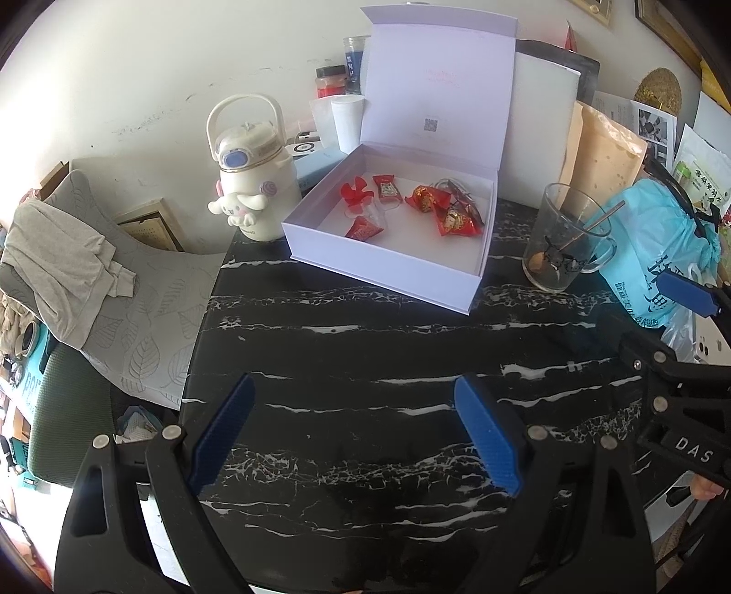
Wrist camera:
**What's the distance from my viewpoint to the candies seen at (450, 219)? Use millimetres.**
roughly 328 millimetres

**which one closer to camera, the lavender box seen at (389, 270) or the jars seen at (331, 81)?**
the lavender box

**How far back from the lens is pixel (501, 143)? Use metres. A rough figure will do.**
roughly 0.32 metres

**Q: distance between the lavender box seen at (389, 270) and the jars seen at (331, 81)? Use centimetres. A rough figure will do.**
roughly 43 centimetres

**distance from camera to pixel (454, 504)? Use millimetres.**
roughly 175 millimetres

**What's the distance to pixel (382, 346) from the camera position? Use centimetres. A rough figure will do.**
roughly 27 centimetres

